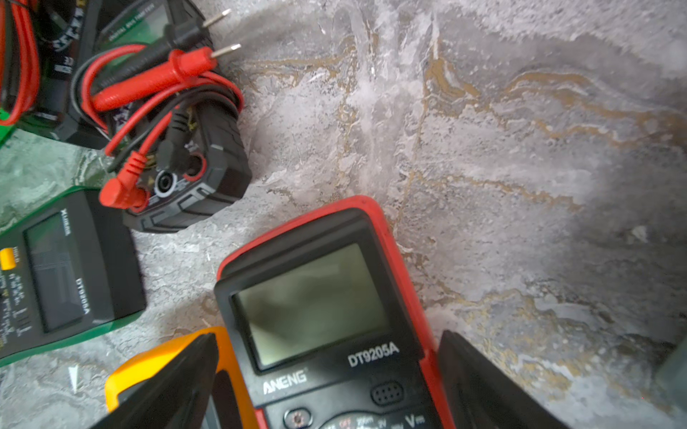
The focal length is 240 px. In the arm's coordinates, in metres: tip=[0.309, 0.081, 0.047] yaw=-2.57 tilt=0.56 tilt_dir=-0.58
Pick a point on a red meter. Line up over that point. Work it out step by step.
Red meter: pixel (316, 315)
Where the gripper would land: (335, 342)
Gap right in the image ≈ -0.008 m
Gap up in the image ≈ 0.010 m
Image right, in the arm's axes = (cos(yaw), sin(yaw)) = (cos(-2.57), sin(-2.57)) = (-0.841, -0.541)
Image up, in the arm's axes = (-sin(yaw), cos(yaw)) = (0.541, -0.841)
Move = gap right * image right + gap up * image up = -0.008 * (-0.841, -0.541) + 0.010 * (0.541, -0.841) = (0.012, -0.004) m
Target = tip + move = (0.309, 0.081) + (0.012, -0.004) = (0.321, 0.077) m
Distance to move = sqrt(0.012^2 + (-0.004)^2) = 0.013 m
Lined up before moving (within 0.02 m)? 0.013 < 0.02, so yes
